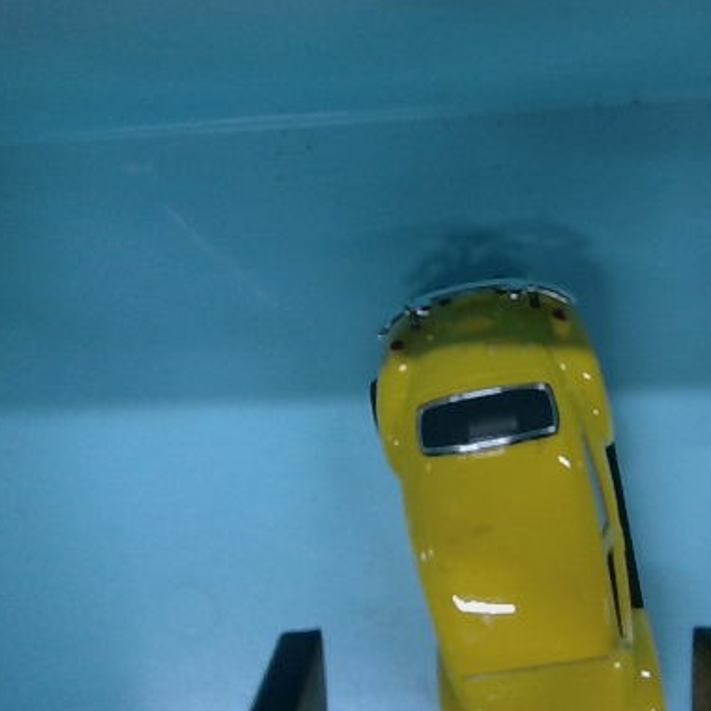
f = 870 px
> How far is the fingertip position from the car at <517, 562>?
The fingertips are 0.020 m from the car at <517, 562>.
